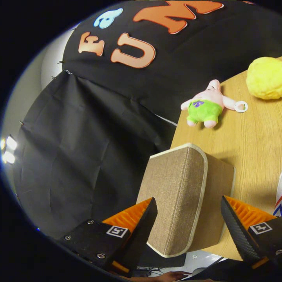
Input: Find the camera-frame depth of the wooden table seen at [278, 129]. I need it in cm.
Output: 18.4 centimeters
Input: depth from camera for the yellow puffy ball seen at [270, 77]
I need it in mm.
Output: 168 millimeters
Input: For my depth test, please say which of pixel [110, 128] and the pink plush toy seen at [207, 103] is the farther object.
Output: pixel [110, 128]
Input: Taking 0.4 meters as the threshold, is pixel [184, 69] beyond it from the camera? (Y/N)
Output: Y
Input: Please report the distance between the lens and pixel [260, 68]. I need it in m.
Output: 0.191 meters
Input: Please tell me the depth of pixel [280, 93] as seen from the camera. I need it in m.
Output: 0.166 meters
